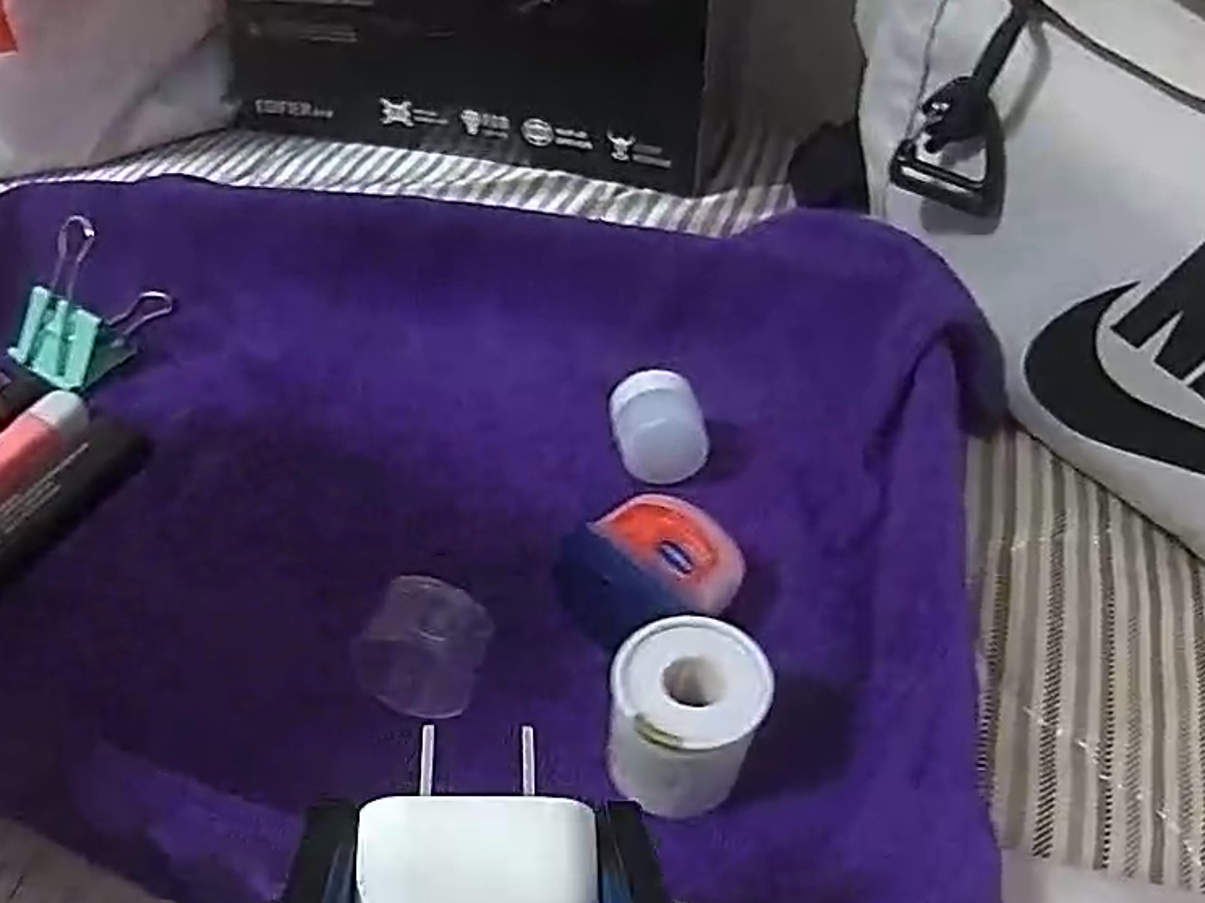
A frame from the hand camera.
Question: From the camera's view, the white roll at (x=685, y=685) is on which side of the white charger at (x=478, y=895): right or left? Format: JSON
Answer: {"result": "right"}

Question: If a divider were set up midway between the white charger at (x=478, y=895) and the white roll at (x=685, y=685), which compartment would the white roll at (x=685, y=685) end up in, from the camera's view: right or left? Format: JSON
Answer: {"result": "right"}

Question: If each object's y is its pixel distance from the top edge of the image, which is nearer zero, the white charger at (x=478, y=895) or the white roll at (x=685, y=685)? Format: JSON
Answer: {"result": "the white roll"}

Question: Which of the white roll at (x=685, y=685) or the white charger at (x=478, y=895) could the wrist camera touch with a shorter straight move? Format: JSON
Answer: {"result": "the white charger"}

